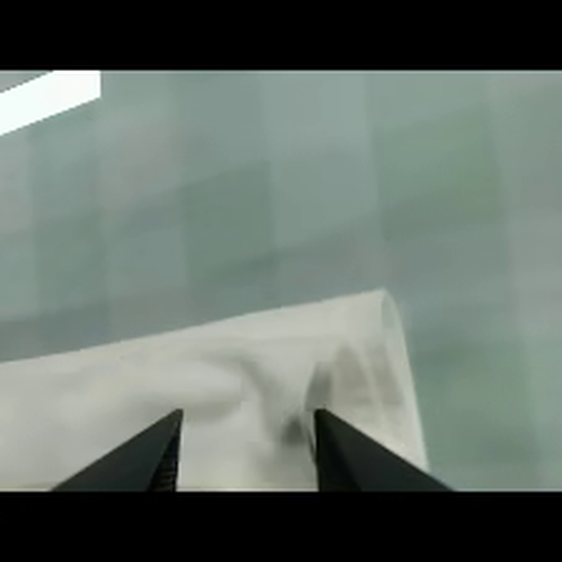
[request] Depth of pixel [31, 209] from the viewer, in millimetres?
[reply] 265 mm
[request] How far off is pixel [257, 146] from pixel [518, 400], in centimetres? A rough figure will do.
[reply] 13 cm
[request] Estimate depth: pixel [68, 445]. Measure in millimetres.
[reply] 246 mm
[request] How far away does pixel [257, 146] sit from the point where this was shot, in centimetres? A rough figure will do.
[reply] 22 cm
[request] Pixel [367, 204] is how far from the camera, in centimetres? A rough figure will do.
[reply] 20 cm
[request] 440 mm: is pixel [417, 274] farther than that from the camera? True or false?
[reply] False
